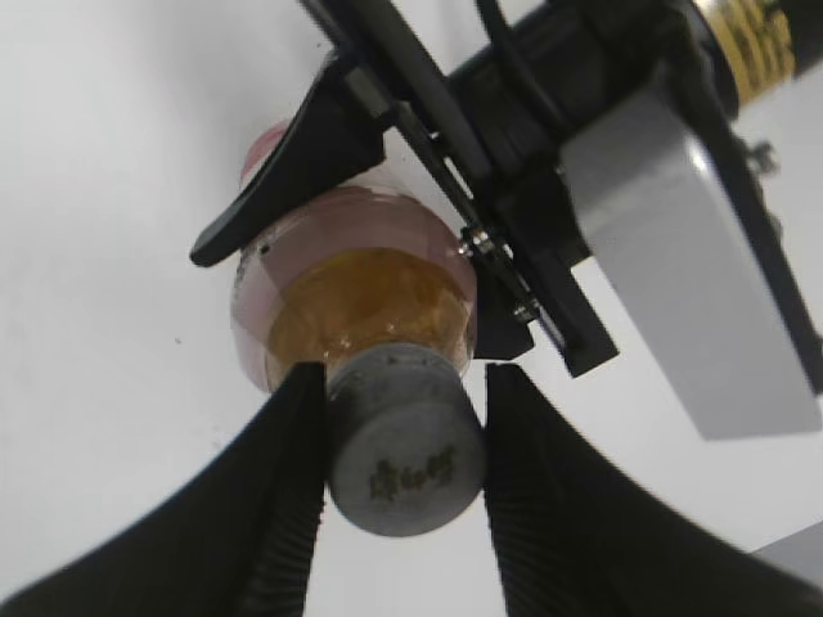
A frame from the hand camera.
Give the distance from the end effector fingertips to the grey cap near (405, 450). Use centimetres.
~1.7 cm
